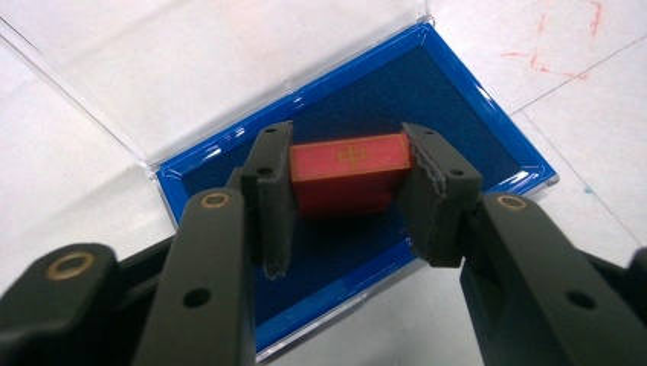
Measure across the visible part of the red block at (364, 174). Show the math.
True size: about 3.4 cm
Endpoints: (292, 183), (409, 169)
Apparent size = sqrt((409 - 292)^2 + (183 - 169)^2) = 118 px
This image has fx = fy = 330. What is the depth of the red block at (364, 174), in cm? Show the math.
Depth = focal length * true size / apparent size = 330 * 3.4 / 118 = 9.5 cm
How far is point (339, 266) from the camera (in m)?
0.121
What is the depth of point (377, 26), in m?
0.165
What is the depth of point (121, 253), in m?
0.145
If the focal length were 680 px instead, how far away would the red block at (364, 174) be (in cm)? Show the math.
Depth = focal length * true size / apparent size = 680 * 3.4 / 118 = 19.6 cm
